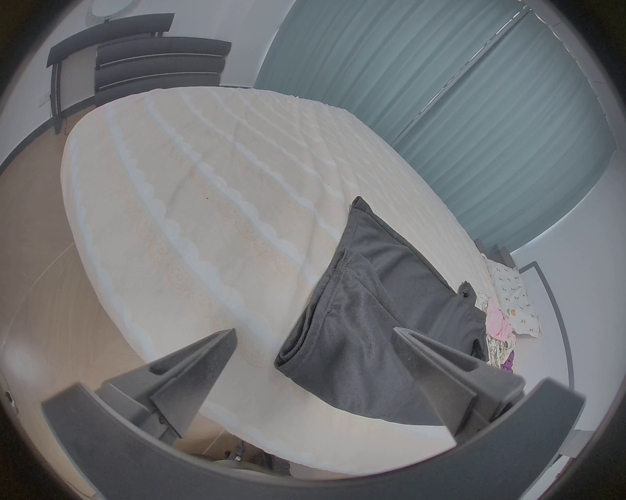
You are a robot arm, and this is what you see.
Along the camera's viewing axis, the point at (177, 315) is 10 cm out.
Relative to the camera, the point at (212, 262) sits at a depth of 13 cm.
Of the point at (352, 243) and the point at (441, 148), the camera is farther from the point at (441, 148).
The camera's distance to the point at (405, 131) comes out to 113 cm.
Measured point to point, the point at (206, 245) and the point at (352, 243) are 18 cm apart.
